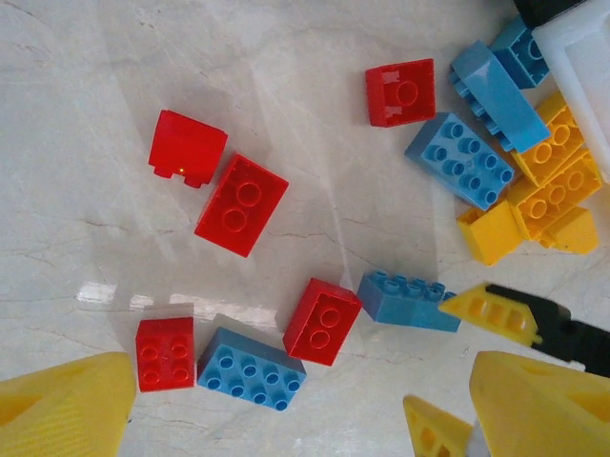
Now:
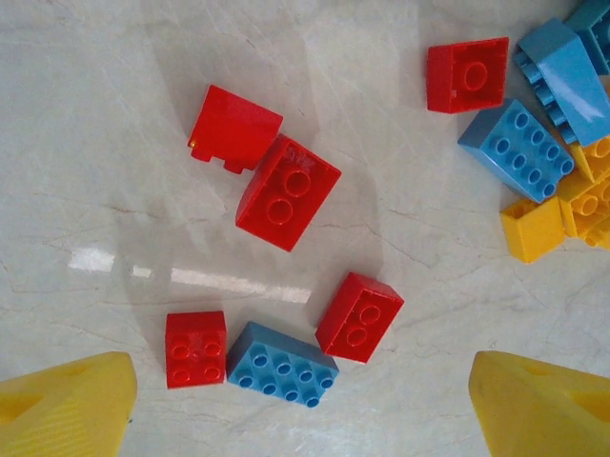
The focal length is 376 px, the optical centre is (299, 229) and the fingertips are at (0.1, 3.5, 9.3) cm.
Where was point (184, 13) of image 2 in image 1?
[144, 52]
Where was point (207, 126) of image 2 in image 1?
[164, 146]
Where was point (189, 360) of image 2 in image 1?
[158, 362]
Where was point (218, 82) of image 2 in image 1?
[175, 108]
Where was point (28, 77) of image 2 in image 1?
[10, 110]
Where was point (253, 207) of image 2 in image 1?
[208, 216]
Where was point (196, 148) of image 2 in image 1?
[157, 166]
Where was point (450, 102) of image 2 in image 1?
[385, 117]
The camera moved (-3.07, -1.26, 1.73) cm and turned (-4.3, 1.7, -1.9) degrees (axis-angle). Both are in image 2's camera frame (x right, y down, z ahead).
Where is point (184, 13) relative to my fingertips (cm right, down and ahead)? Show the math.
Match in image 1: (144, 52)
Lens distortion: small
Without the rotation = (144, 52) rotated by (4.3, -1.7, 1.9) degrees = (131, 8)
Shift in x = 131 - 184 = -53 px
Pixels from centre = 131 - 299 = -168 px
Depth = (focal length × move right - pixels from centre × move ahead) / shift = (376 × (-3.07) - (-168) × 1.73) / (-53) = (-1154.32 - (-290.64)) / (-53) = -863.68 / (-53) = 16.3 cm
Right of the camera = (x - centre x) × depth / focal length = (184 - 299) × 16.3 / 376 = -5.0 cm
Down from the camera = (y - centre y) × depth / focal length = (13 - 229) × 16.3 / 376 = -9.4 cm
Offset = (right, down, depth) - fingertips = (-5.0, -9.4, 16.3) - (0.1, 3.5, 9.3) = (-5.1, -12.9, 7.0) cm
Between the fingers? no
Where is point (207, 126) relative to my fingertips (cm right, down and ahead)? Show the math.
Match in image 1: (164, 146)
Lens distortion: small
Without the rotation = (164, 146) rotated by (4.3, -1.7, 1.9) degrees = (152, 110)
Shift in x = 152 - 207 = -55 px
Pixels from centre = 152 - 299 = -147 px
Depth = (focal length × move right - pixels from centre × move ahead) / shift = (376 × (-3.07) - (-147) × 1.73) / (-55) = (-1154.32 - (-254.31)) / (-55) = -900.01 / (-55) = 16.4 cm
Right of the camera = (x - centre x) × depth / focal length = (207 - 299) × 16.4 / 376 = -4.0 cm
Down from the camera = (y - centre y) × depth / focal length = (126 - 229) × 16.4 / 376 = -4.5 cm
Offset = (right, down, depth) - fingertips = (-4.0, -4.5, 16.4) - (0.1, 3.5, 9.3) = (-4.1, -8.0, 7.1) cm
Between the fingers? no
